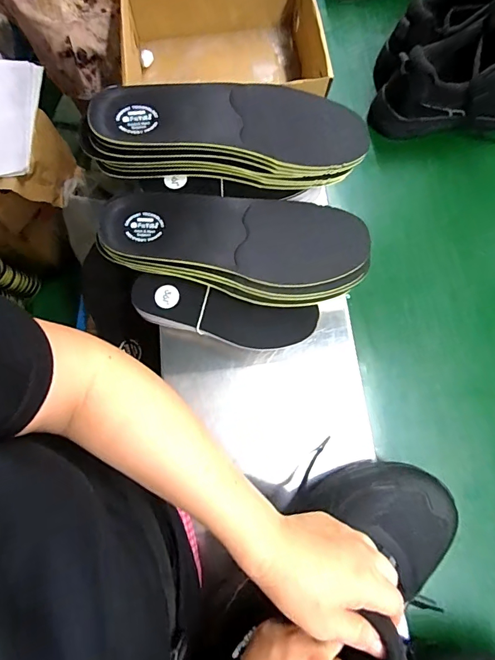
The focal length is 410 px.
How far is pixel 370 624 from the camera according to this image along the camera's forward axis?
0.321 meters

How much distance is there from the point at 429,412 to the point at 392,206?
27.3cm

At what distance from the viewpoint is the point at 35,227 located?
45.90 inches

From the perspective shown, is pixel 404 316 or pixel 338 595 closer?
pixel 338 595

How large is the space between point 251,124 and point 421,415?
40.4 cm

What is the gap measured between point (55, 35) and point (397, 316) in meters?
1.021

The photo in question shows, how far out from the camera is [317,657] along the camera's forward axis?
324 mm

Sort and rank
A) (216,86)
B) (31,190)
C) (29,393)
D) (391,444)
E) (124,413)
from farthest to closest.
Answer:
(31,190), (391,444), (216,86), (124,413), (29,393)

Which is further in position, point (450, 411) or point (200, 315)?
point (450, 411)

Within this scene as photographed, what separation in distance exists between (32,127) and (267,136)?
672mm

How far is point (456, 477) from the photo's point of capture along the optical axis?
1.679ft

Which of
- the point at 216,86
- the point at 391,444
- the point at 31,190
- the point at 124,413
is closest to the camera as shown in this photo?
the point at 124,413

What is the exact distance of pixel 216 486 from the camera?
30.8cm

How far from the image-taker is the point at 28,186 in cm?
89.1

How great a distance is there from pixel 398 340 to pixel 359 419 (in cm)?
11.1

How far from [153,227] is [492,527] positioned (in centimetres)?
49.9

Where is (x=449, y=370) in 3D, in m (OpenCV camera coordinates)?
(0.245, 0.044, 0.535)

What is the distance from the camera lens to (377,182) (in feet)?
1.880

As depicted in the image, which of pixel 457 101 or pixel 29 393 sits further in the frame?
pixel 457 101

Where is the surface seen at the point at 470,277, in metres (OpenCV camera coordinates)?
(0.292, -0.074, 0.558)

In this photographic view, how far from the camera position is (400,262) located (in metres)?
0.555

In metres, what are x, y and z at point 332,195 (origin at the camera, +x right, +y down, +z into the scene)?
(0.113, -0.184, 0.538)

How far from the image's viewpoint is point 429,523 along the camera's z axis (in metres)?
0.418
